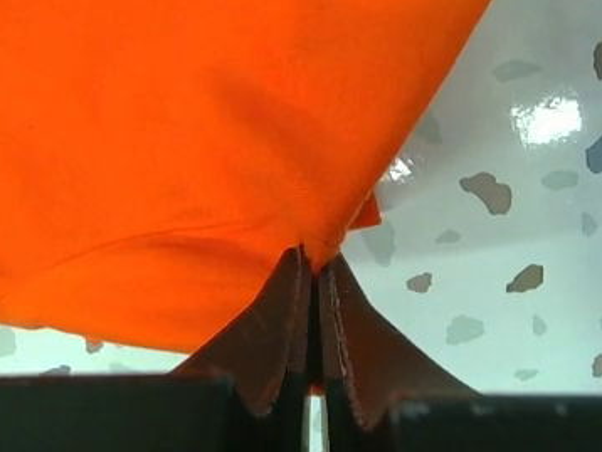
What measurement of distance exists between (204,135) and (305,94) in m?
0.041

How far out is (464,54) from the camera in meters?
0.213

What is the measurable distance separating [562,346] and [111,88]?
0.190m

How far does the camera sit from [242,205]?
232mm

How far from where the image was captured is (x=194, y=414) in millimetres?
35

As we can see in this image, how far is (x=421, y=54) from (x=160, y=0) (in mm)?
91

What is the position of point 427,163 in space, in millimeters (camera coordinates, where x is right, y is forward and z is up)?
(44, 230, 22)

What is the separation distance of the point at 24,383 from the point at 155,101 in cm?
20.6

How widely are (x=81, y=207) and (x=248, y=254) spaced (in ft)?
0.228

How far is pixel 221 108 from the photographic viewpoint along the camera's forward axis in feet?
0.727

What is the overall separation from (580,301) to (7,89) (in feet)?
0.737

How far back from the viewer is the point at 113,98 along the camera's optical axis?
0.236m

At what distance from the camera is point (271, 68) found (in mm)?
210

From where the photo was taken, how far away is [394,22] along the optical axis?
19.1 cm

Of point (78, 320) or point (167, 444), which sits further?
point (78, 320)

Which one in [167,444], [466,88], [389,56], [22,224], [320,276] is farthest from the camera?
[22,224]

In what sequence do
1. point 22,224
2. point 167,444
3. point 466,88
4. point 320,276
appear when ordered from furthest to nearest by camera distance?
point 22,224
point 466,88
point 320,276
point 167,444

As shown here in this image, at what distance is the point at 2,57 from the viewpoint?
242mm

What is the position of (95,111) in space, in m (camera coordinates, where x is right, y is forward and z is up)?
(-0.075, 0.240, 0.042)

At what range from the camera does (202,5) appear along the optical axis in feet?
0.709

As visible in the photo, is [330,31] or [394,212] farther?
[394,212]

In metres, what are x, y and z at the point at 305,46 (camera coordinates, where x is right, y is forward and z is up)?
(0.001, 0.204, 0.056)

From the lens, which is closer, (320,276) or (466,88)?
(320,276)
